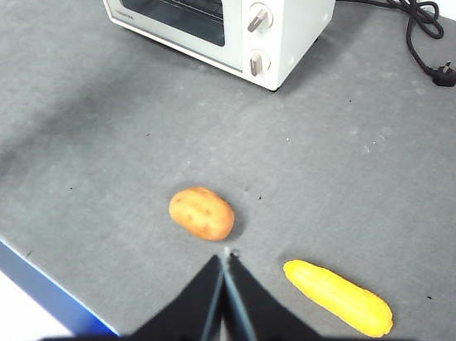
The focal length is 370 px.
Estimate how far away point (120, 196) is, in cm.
55.3
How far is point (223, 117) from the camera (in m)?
0.618
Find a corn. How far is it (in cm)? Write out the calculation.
Location: (360, 308)
Edge pixels: (329, 309), (348, 281)
Size in pixels = √((348 - 329)² + (309 - 281)²) = 34 px
Actual size ≈ 4.0 cm
Distance from the camera = focal length × actual size / size in pixels = 370 × 4.0 / 34 = 43.5 cm
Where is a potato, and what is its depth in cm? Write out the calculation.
Location: (197, 208)
Edge pixels: (176, 194), (230, 231)
Size in pixels = √((230 - 176)² + (231 - 194)²) = 65 px
Actual size ≈ 8.8 cm
Distance from the camera = focal length × actual size / size in pixels = 370 × 8.8 / 65 = 50.1 cm
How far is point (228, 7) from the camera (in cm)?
52.3
